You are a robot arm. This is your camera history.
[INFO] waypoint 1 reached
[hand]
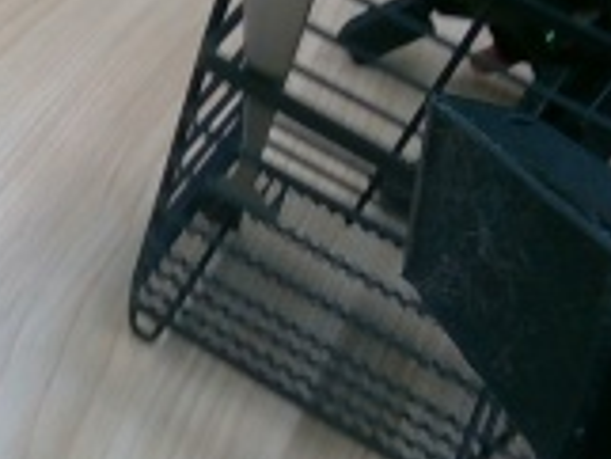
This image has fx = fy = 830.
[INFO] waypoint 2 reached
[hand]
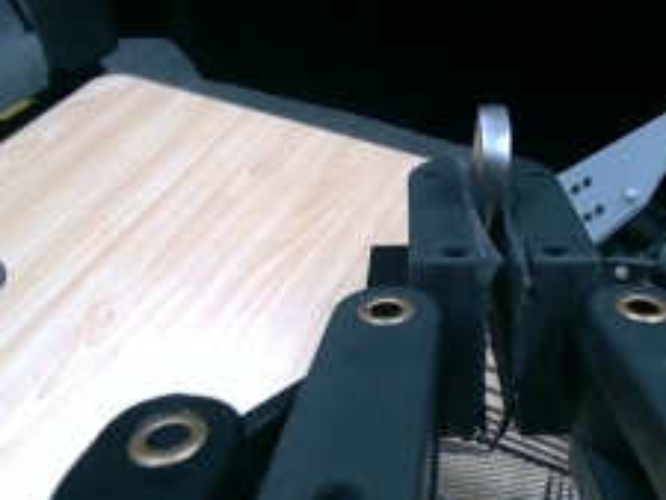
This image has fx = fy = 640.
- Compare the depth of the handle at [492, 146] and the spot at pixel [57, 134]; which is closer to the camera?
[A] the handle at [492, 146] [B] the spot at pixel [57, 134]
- [A] the handle at [492, 146]
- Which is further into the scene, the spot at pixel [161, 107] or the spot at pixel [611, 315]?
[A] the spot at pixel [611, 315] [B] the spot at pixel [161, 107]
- [B] the spot at pixel [161, 107]
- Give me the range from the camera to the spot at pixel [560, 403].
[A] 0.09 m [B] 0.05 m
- [A] 0.09 m
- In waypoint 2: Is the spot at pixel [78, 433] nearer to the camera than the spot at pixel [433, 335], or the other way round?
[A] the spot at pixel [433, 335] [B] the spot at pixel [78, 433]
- [A] the spot at pixel [433, 335]
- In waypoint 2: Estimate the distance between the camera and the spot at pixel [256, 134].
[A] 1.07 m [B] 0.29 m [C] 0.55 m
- [C] 0.55 m
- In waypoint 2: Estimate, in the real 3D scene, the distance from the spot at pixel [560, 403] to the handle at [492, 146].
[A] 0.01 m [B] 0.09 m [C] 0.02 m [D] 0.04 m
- [D] 0.04 m
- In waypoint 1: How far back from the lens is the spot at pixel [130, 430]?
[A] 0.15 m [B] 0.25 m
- [B] 0.25 m
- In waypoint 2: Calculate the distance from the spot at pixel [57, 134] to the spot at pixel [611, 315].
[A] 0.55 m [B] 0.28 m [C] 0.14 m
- [A] 0.55 m
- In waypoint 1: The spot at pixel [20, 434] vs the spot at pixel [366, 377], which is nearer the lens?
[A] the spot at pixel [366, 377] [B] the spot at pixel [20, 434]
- [B] the spot at pixel [20, 434]
